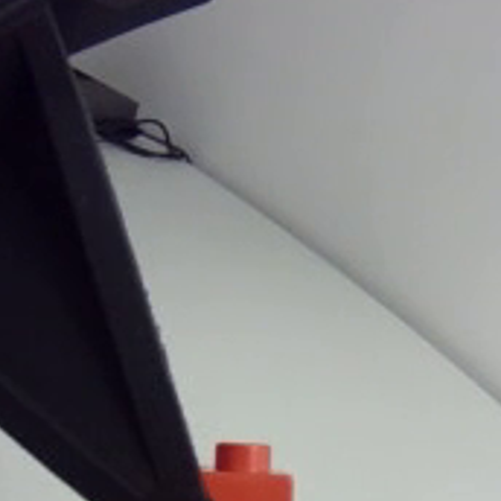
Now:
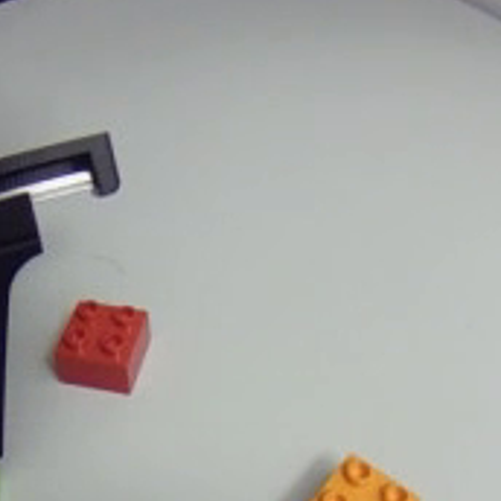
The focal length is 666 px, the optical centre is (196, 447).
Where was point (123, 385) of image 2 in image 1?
out of view
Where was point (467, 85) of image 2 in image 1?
[280, 344]
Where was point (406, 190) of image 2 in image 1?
hidden
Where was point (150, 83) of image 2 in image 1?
out of view
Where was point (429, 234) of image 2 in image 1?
out of view
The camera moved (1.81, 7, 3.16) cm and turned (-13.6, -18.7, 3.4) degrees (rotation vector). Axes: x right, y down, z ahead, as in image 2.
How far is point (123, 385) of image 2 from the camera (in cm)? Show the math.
Same point in image 1: out of view, so can't triangulate
Depth by eye: about 26.9 cm
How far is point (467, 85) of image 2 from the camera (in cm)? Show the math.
Same point in image 1: (280, 344)
Lens distortion: too large to triangulate
Depth by eye: about 45.6 cm
